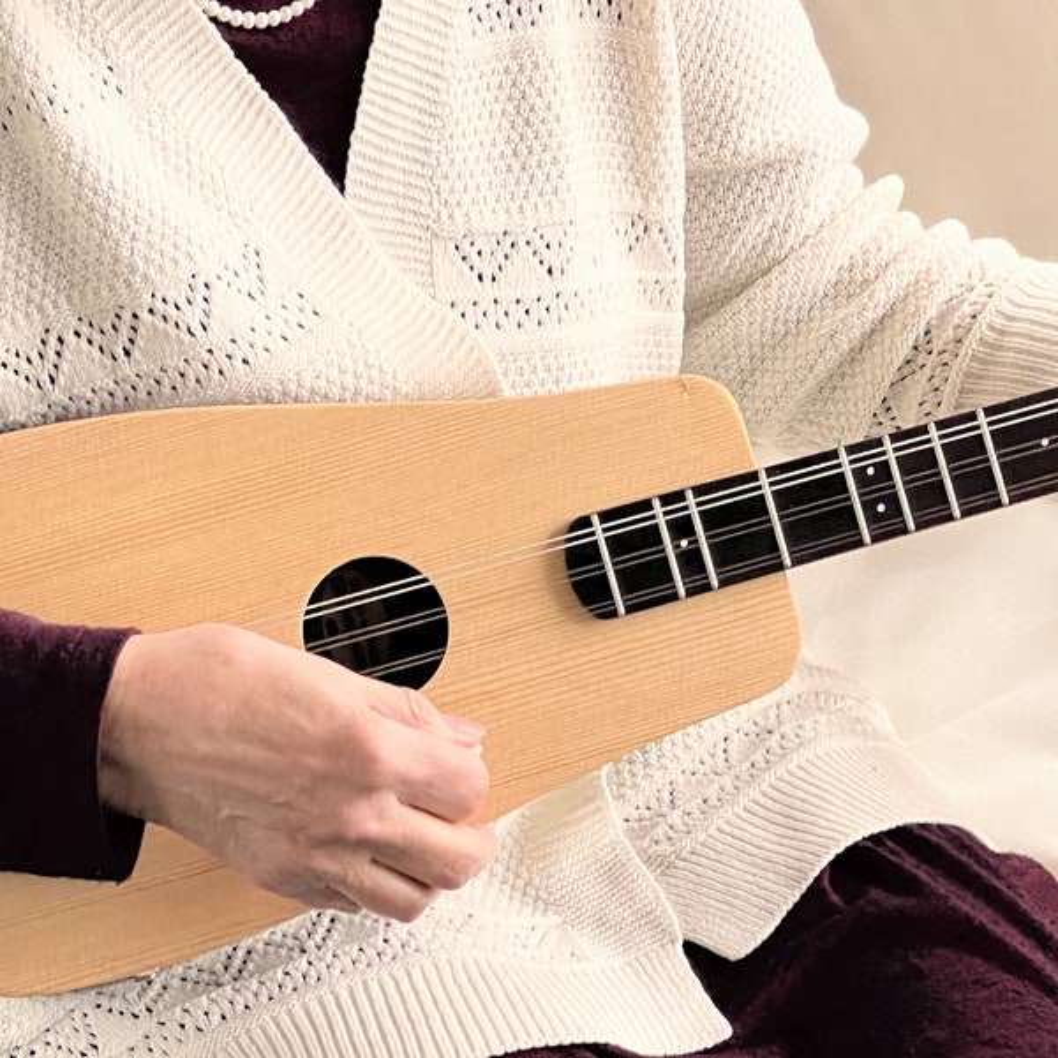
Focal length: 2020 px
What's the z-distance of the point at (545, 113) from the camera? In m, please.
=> 0.866 meters.
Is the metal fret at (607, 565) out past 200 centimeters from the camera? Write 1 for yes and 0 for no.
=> 0
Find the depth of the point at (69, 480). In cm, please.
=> 81.2 centimeters.
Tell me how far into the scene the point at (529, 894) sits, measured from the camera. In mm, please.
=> 885 millimeters.
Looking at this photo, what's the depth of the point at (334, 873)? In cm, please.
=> 74.8 centimeters.
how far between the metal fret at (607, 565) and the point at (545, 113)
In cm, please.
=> 20.1 centimeters.
